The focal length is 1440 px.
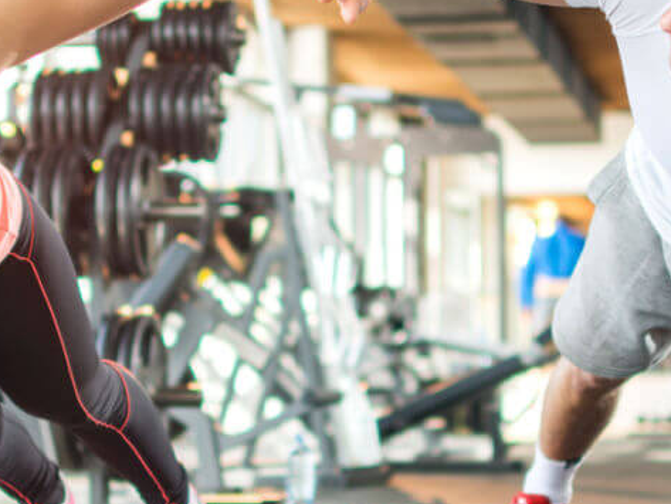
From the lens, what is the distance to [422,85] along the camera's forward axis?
13.7m

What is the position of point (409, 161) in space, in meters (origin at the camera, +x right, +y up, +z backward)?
(0.41, 0.50, -8.03)

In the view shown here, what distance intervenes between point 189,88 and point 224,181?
6092 mm

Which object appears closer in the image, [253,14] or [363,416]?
[363,416]

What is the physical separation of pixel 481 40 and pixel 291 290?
16.9ft

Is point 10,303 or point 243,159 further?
point 243,159

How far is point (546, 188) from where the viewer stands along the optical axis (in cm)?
1524

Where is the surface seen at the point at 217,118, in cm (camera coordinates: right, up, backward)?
(-35, 40, -428)

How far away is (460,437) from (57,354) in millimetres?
8067

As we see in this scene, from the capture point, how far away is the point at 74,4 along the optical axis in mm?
1584

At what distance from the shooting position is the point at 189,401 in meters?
3.92

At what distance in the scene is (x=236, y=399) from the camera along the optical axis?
5689mm

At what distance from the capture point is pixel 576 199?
59.9 feet

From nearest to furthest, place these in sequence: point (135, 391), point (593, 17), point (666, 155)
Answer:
point (666, 155)
point (135, 391)
point (593, 17)

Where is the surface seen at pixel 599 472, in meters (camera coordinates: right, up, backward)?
(1.14, -0.95, -6.24)

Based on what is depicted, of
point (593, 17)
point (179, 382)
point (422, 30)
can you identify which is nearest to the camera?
point (179, 382)

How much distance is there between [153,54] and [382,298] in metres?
3.01

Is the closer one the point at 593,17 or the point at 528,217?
the point at 593,17

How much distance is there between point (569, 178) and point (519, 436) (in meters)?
5.12

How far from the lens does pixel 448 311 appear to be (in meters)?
13.8

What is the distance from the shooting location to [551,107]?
41.4 feet

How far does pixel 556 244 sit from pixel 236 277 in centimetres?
465

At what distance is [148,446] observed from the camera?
7.03ft
